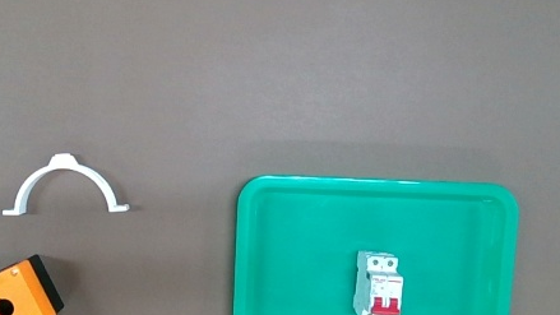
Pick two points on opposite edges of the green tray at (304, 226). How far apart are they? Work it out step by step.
Real size ≈ 33.2 cm
Edge pixels: (235, 281), (511, 291)
Apparent size = sqrt((511 - 235)^2 + (291 - 281)^2) = 276 px
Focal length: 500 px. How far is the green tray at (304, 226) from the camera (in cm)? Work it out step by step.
Distance = focal length * real size / apparent size = 500 * 33.2 / 276 = 60.1 cm
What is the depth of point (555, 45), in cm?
58.4
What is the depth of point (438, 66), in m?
0.59
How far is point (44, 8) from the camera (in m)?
0.59
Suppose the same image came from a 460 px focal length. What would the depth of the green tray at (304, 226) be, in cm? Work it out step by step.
Distance = focal length * real size / apparent size = 460 * 33.2 / 276 = 55.3 cm
